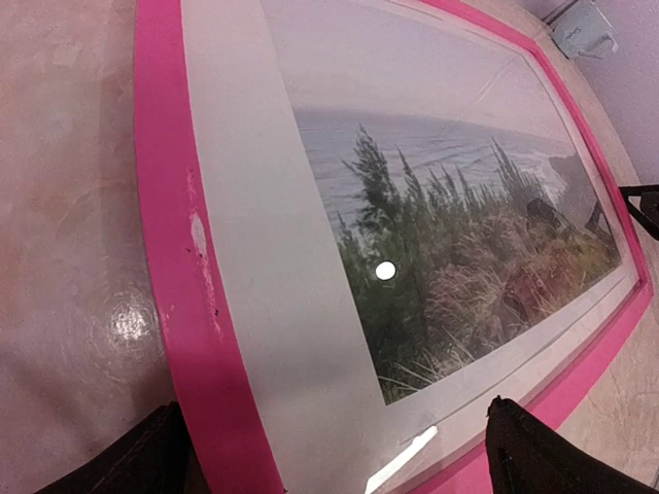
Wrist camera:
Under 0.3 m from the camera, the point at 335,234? Yes
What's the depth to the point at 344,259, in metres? Its depth is about 0.141 m.
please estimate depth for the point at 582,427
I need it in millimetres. Its depth is about 182 mm.
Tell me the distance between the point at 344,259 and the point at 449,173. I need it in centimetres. Somewhere around 8.9 cm.
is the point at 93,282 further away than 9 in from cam No
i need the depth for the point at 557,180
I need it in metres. About 0.256 m from the camera.
